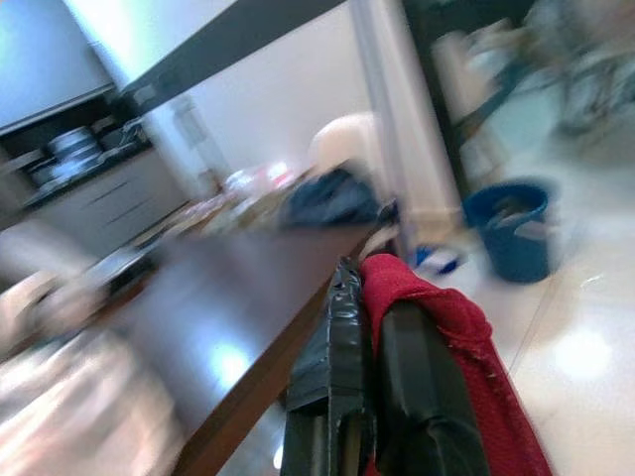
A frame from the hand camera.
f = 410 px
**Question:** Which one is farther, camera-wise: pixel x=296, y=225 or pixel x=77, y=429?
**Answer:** pixel x=296, y=225

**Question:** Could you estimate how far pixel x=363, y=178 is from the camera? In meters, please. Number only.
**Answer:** 0.93

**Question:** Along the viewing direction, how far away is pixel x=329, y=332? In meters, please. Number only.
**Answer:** 0.07

